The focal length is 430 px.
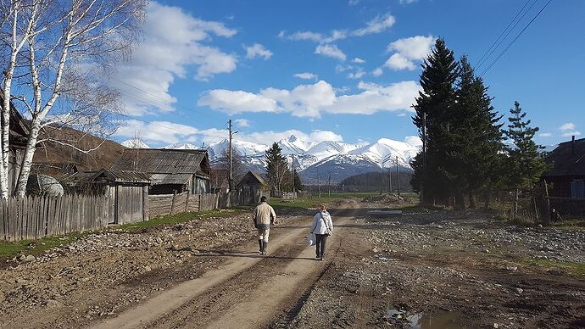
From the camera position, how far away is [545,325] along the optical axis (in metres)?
6.52

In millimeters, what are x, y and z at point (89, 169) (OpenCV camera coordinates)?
(-26635, 612, 57000)

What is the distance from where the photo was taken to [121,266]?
1099cm

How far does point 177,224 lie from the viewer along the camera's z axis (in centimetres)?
2370

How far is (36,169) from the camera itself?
27906 millimetres

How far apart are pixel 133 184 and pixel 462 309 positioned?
75.4 ft

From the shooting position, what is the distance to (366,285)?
9156 mm

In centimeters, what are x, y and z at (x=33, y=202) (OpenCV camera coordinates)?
(-958, 140, 1608)

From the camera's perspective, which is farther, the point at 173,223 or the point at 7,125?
the point at 173,223

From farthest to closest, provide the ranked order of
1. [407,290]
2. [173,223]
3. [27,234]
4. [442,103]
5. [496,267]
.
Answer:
[442,103], [173,223], [27,234], [496,267], [407,290]

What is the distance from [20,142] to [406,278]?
2036 cm

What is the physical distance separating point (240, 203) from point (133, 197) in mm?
24474

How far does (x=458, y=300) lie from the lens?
26.0 feet

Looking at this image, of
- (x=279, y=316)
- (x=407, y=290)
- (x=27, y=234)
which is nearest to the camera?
(x=279, y=316)

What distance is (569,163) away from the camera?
113ft

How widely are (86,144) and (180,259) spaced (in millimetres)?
14612

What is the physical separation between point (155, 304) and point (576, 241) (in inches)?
590

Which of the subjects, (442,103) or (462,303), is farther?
(442,103)

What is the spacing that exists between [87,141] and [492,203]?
3165 centimetres

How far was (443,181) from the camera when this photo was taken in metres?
34.8

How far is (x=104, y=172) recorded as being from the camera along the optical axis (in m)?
24.9

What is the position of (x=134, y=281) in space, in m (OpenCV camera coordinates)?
(-3.48, 2.58, 9.55)
